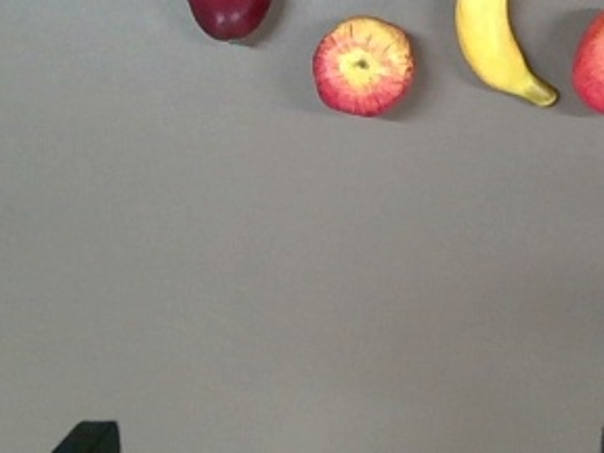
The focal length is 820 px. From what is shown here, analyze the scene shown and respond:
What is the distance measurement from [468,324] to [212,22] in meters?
0.30

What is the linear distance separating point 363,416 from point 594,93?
321 mm

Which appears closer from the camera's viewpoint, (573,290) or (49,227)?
(573,290)

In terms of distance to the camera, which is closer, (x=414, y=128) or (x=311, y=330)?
(x=414, y=128)

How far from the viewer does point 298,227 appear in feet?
2.14

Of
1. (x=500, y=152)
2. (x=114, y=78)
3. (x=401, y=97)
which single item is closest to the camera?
(x=401, y=97)

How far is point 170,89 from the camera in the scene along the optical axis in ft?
2.13

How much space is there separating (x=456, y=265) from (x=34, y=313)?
352mm

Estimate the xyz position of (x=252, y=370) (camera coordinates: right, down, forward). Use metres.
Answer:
(-0.038, 0.116, 0.686)

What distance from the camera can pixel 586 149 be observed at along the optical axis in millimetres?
592

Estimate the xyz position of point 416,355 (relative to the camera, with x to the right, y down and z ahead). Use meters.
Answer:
(0.093, 0.103, 0.655)

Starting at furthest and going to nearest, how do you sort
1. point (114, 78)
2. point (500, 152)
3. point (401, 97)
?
1. point (114, 78)
2. point (500, 152)
3. point (401, 97)

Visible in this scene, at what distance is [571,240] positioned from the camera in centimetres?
60.9

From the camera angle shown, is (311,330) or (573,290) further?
(311,330)

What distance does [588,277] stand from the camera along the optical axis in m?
0.61

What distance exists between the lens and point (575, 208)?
0.60m

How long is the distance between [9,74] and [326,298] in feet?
1.01

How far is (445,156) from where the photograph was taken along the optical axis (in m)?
0.62

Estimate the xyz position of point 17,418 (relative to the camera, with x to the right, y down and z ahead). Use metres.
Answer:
(-0.237, 0.161, 0.739)

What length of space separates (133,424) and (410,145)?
0.33m

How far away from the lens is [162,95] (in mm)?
652

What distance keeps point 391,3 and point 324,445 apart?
36.2 cm

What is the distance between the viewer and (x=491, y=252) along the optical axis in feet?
2.05
